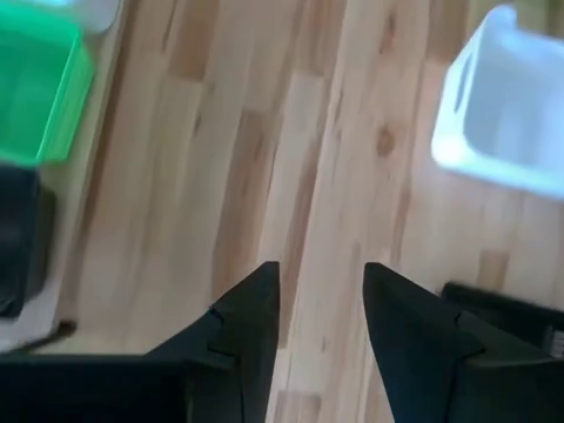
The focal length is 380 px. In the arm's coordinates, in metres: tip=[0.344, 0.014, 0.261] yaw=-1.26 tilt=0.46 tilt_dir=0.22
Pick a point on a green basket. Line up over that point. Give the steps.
Green basket: at (2, 56)
Going straight down, the gripper lands at: (294, 263)
Offset right in the image ≈ -0.269 m
Offset up in the image ≈ 0.189 m
Image right, in the arm's axes = (cos(yaw), sin(yaw)) = (cos(-1.26), sin(-1.26)) = (0.306, -0.952)
Image up, in the arm's axes = (-sin(yaw), cos(yaw)) = (0.952, 0.306)
Move = offset right × image right + offset up × image up = -0.269 × (0.306, -0.952) + 0.189 × (0.952, 0.306) = (0.098, 0.314) m
Target = tip + move = (0.344, 0.014) + (0.098, 0.314) = (0.442, 0.328) m
Length of the move = √(0.098² + 0.314²) = 0.329 m
Lined up before moving (within 0.02 m)? 0.329 ≥ 0.02, so no
